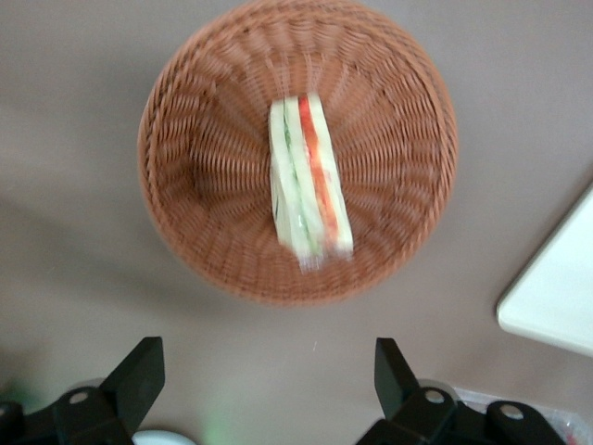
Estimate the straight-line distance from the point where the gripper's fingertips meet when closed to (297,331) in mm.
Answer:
348

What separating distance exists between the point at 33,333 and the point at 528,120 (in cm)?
65.3

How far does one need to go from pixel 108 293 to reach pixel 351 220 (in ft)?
1.034

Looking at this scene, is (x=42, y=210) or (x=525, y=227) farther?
(x=525, y=227)

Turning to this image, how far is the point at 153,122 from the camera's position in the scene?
1.003 feet

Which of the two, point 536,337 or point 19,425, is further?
point 536,337

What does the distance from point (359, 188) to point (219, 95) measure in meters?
0.172

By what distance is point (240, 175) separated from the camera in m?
0.381

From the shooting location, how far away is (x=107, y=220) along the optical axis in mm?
404

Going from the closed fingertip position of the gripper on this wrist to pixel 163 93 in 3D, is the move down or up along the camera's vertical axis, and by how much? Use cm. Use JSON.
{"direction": "up", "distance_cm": 16.4}

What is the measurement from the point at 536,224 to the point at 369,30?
320 mm

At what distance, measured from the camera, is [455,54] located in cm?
34.5

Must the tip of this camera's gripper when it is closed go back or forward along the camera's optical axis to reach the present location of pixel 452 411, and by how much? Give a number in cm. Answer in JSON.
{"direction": "back", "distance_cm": 6.5}

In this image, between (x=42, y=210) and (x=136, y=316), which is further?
(x=136, y=316)

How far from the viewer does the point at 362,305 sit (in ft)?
1.587

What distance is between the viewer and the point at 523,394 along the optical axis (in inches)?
23.21

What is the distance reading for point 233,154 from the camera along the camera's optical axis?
0.371 m

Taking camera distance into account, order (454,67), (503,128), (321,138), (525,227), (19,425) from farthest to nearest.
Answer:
1. (525,227)
2. (503,128)
3. (454,67)
4. (321,138)
5. (19,425)

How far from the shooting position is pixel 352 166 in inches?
15.04

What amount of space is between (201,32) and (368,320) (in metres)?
0.394

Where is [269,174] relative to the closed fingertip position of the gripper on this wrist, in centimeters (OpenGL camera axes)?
(-1.9, 10.8, -21.4)

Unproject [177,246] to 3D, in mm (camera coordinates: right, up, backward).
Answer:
(-121, -19, -357)

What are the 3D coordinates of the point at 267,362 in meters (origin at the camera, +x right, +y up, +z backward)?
(-0.046, -0.198, -0.523)

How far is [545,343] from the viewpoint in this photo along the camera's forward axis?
0.537 meters

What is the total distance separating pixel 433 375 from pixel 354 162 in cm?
38.0

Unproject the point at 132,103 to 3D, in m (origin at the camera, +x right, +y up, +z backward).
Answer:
(-0.163, 0.121, -0.348)

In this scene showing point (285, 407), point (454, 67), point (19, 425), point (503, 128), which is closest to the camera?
point (19, 425)
